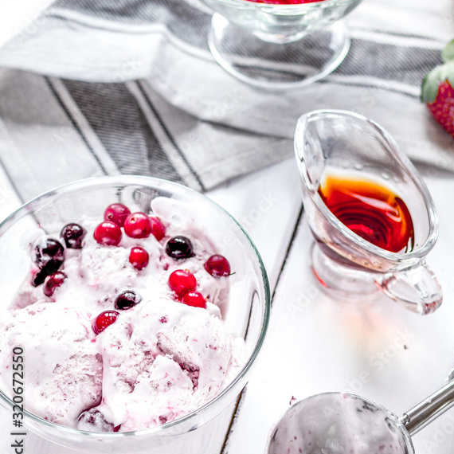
Question: How broad is the glass gravy boat in cm? Answer in JSON.
Answer: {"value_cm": 4.5}

Question: Say which is more distant from the camera: the footed glass dessert bowl near <283, 25> or the glass gravy boat. Answer in JSON.
Answer: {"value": "footed glass dessert bowl"}

Question: Distance between the footed glass dessert bowl near <283, 25> and the glass gravy boat near <342, 244> please
Use cm. Answer in JSON.
Answer: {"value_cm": 11.0}

